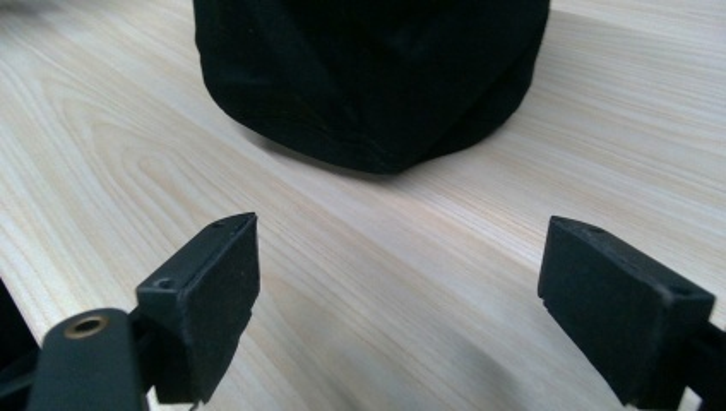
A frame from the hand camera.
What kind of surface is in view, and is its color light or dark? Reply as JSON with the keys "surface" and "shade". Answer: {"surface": "wood-grain surface", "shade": "light"}
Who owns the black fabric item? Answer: Can't tell from the photo.
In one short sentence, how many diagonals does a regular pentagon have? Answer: A regular pentagon has five diagonals.
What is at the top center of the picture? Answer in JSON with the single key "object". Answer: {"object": "black fabric item that looks like a hat"}
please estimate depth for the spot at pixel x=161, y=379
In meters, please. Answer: 0.064 meters
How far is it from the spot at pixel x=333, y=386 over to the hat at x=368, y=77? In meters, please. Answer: 0.104 meters
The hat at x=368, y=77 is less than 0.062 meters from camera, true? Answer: No
